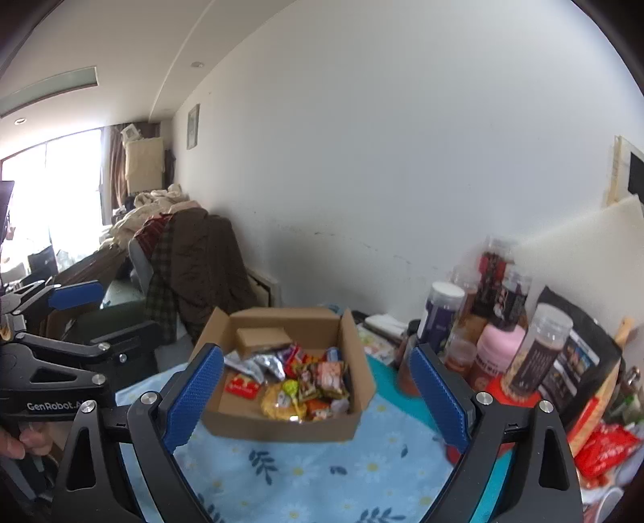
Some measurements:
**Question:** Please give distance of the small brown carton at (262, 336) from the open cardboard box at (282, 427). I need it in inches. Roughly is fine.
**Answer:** About 7 inches, straight-line.

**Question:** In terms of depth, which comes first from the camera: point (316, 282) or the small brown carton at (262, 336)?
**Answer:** Pretty sure it's the small brown carton at (262, 336).

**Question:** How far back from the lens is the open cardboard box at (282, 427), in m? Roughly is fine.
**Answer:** 0.29 metres from the camera.

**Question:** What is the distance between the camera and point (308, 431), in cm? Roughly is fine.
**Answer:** 30 centimetres from the camera.

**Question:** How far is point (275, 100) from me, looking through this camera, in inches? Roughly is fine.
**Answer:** The camera is 32 inches from point (275, 100).

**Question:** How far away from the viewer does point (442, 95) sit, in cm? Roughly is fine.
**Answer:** 40 centimetres, roughly.

